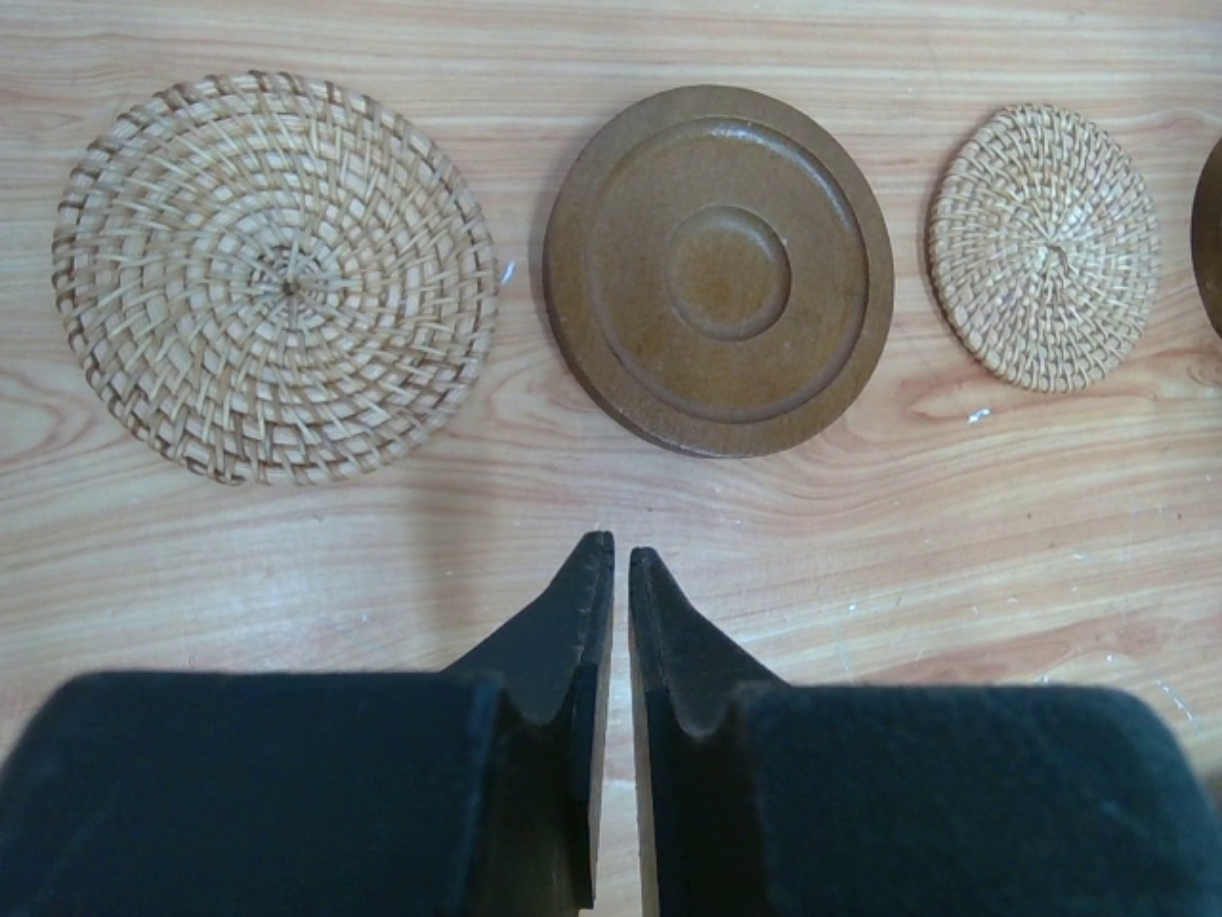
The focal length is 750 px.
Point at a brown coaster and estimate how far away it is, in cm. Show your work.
Location: (718, 281)
Edge pixels: (718, 86), (718, 455)
Apparent span = 455 - 86 = 369 px
True span ≈ 10.8 cm
Distance = focal length * true span / apparent span = 750 * 10.8 / 369 = 22.0 cm
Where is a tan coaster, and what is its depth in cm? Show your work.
Location: (273, 253)
Edge pixels: (54, 277), (495, 277)
Apparent span = 495 - 54 = 441 px
True span ≈ 10.7 cm
Distance = focal length * true span / apparent span = 750 * 10.7 / 441 = 18.2 cm
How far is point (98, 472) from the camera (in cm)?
18.5
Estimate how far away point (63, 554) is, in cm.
18.3
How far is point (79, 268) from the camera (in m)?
0.179
